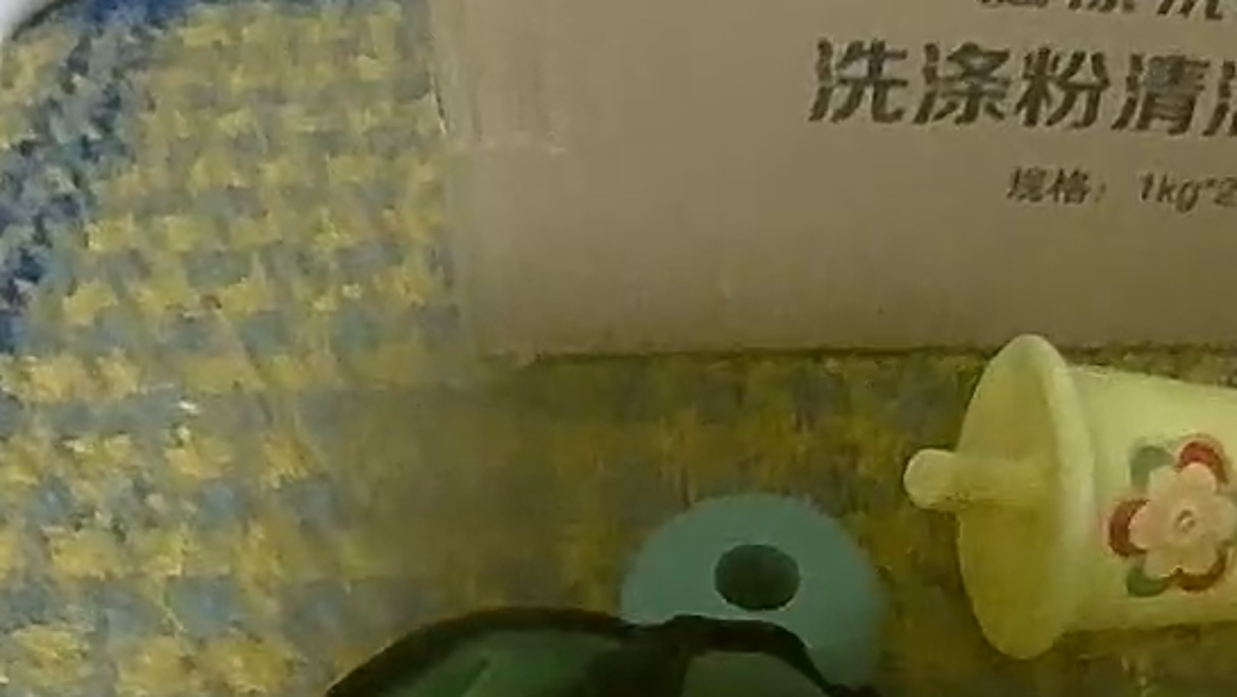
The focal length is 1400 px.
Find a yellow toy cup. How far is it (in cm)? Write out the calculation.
Position in the image: (1104, 498)
Opposite edges: (1130, 373), (1168, 625)
Span in the image = √((1168 - 1130)² + (625 - 373)²) = 255 px
Actual span ≈ 3.3 cm
Distance = focal length × actual span / span in the image = 1400 × 3.3 / 255 = 18.1 cm
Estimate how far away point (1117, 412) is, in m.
0.171
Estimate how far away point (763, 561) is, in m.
0.187
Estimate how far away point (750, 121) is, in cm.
19.1
